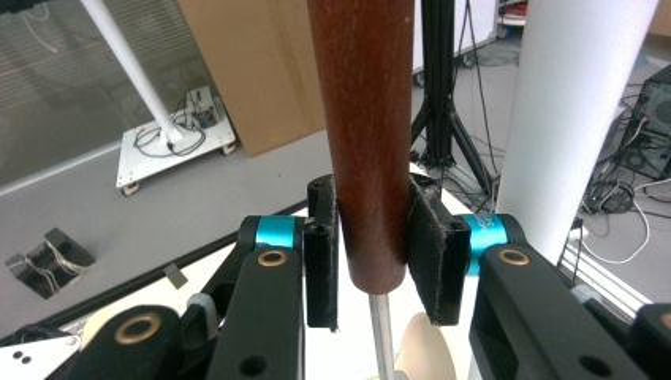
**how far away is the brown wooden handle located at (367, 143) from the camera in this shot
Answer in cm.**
7.9 cm

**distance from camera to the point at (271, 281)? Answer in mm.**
62 mm

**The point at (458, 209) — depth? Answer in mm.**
536 mm

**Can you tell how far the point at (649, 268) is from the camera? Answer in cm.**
104.0 cm

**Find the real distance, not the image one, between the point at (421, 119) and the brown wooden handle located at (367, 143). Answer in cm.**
136.0 cm

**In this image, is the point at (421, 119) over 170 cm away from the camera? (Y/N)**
N

